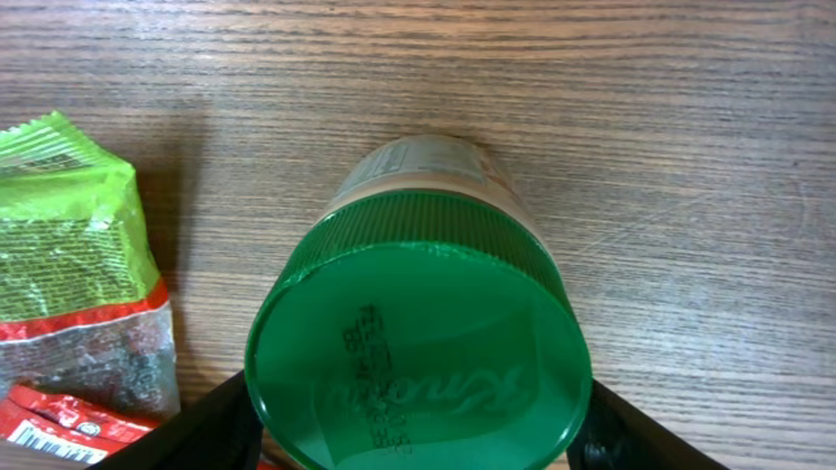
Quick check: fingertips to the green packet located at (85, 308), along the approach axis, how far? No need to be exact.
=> 55 mm
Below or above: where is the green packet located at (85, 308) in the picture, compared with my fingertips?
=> Above
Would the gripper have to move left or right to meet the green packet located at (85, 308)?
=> Left
